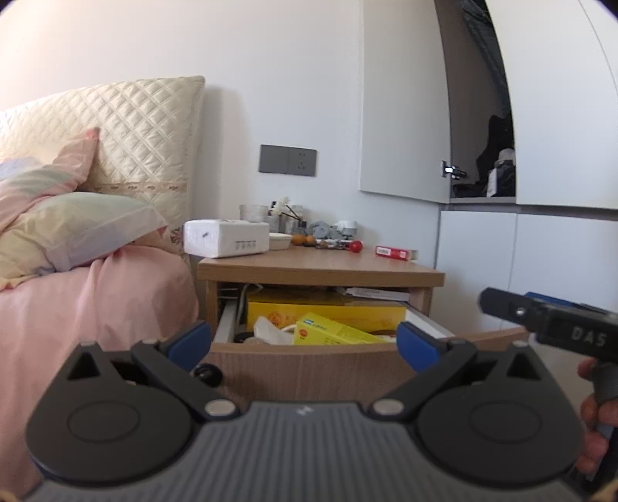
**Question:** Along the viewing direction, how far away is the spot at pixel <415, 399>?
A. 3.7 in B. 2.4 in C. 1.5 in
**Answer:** B. 2.4 in

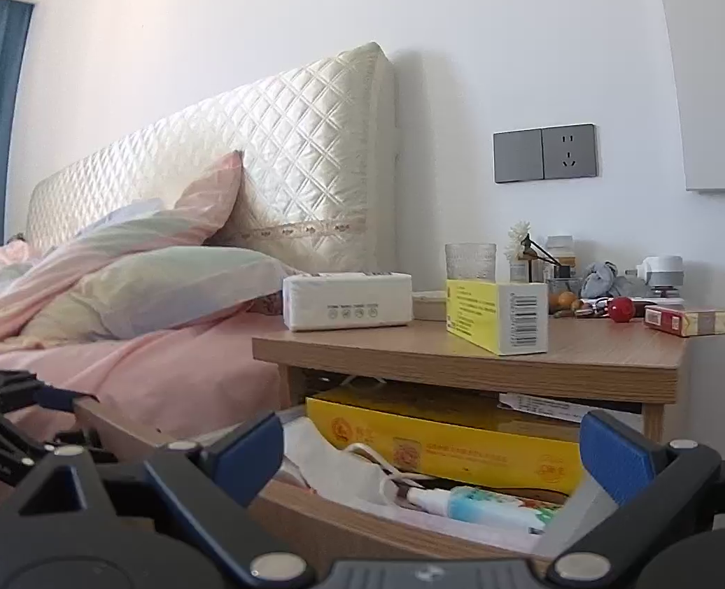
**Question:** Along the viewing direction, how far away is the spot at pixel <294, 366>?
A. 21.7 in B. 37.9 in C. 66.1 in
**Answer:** A. 21.7 in

